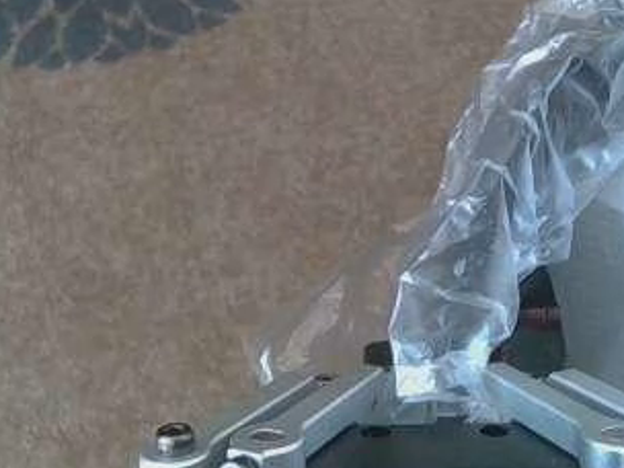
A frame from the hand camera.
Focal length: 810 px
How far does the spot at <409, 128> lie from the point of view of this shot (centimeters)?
About 60.5 cm.

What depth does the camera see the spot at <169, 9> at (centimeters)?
About 64.1 cm.

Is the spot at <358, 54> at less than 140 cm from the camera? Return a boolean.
True

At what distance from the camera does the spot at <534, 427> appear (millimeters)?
About 149 mm.

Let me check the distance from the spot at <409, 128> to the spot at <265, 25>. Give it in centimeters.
About 14.4 cm.

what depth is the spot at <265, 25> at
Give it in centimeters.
About 63.9 cm.

